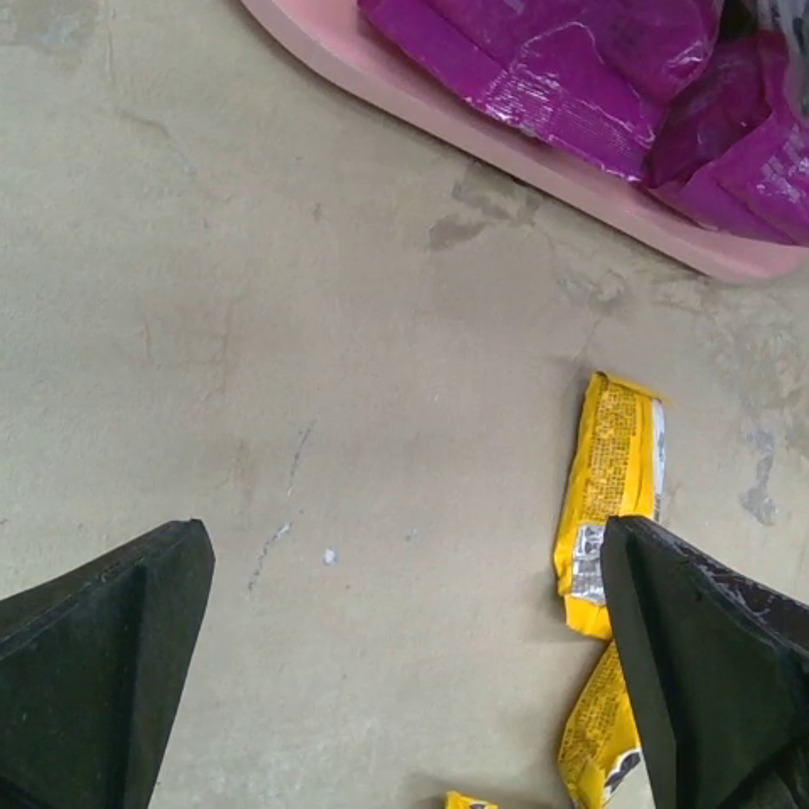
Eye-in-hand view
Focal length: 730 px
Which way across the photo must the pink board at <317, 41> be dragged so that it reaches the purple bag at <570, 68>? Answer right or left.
right
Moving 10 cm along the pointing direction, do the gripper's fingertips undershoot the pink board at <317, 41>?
yes
